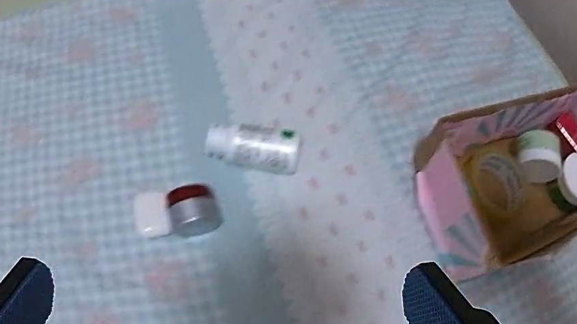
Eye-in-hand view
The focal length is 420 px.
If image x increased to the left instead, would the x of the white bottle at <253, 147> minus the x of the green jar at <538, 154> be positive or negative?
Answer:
positive
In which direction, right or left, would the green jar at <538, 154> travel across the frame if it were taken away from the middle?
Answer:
right
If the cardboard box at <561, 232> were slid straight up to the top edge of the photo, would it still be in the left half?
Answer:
no
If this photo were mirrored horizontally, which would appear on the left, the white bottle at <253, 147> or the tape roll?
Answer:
the tape roll
